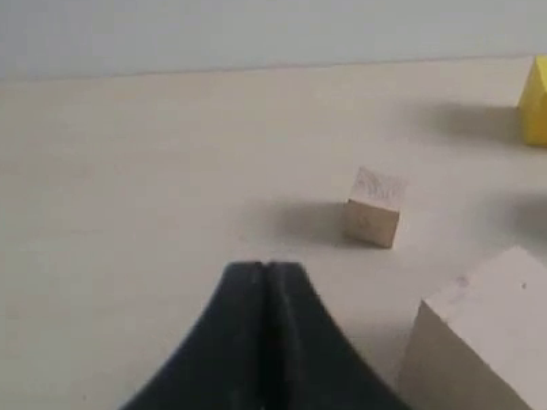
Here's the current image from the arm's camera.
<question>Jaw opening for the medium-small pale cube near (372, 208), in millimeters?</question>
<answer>38 millimeters</answer>
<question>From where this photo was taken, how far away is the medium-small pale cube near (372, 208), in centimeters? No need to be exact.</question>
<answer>49 centimeters</answer>
